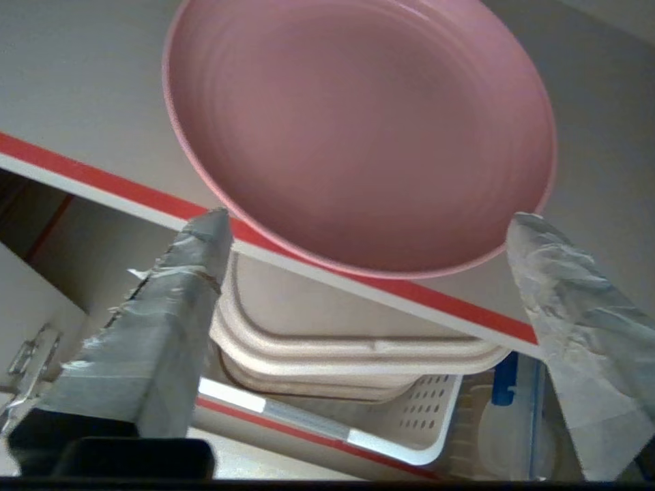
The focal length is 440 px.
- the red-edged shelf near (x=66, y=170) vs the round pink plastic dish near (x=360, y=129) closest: The red-edged shelf
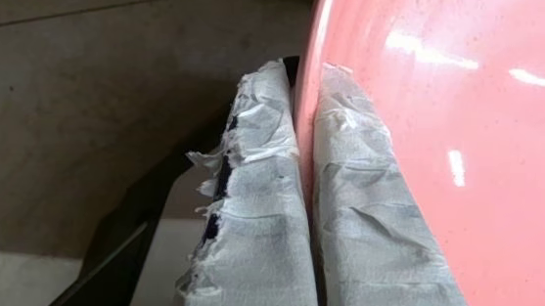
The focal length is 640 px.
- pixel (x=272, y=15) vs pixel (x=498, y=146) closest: Pixel (x=498, y=146)
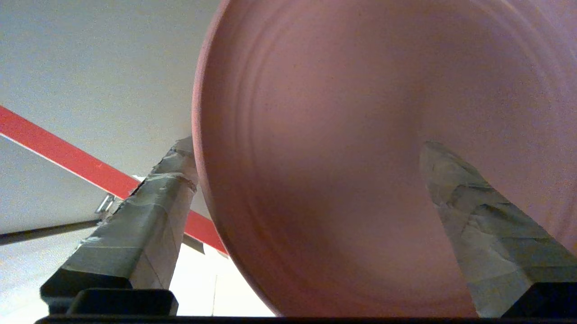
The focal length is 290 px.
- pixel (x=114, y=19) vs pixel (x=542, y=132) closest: Pixel (x=114, y=19)
